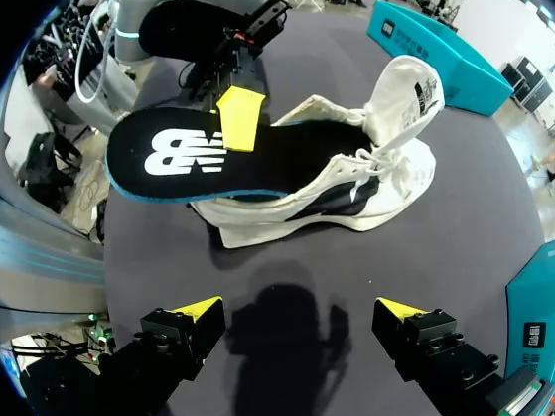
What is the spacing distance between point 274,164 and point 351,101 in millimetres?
265

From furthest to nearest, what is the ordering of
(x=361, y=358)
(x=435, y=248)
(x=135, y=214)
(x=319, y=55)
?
(x=319, y=55)
(x=135, y=214)
(x=435, y=248)
(x=361, y=358)

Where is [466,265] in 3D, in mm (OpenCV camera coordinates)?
(274, 79, 203)

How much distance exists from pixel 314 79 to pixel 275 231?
11.74 inches

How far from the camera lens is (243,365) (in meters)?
0.183

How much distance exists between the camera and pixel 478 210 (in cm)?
23.2

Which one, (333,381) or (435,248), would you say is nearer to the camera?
(333,381)

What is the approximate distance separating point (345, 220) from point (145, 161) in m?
0.193

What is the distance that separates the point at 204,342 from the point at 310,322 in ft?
0.500

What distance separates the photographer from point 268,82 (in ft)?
1.097

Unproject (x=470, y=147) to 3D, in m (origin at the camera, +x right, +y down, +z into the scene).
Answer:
(0.389, -0.139, 0.280)

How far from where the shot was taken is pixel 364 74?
34.6cm

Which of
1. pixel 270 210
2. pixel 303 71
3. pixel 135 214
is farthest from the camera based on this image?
pixel 303 71

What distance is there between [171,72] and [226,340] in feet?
1.815

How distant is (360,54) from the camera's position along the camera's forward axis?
1.259 feet

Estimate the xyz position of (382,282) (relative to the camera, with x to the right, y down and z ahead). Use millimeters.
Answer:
(121, 85, 209)

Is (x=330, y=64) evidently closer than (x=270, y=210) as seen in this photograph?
No

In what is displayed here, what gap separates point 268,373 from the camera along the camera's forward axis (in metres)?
0.178

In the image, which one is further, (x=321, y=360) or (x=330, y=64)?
(x=330, y=64)

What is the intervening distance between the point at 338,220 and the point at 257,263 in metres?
0.100

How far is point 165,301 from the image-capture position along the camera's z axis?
211 millimetres

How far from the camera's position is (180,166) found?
96 millimetres

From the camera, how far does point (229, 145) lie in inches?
4.65
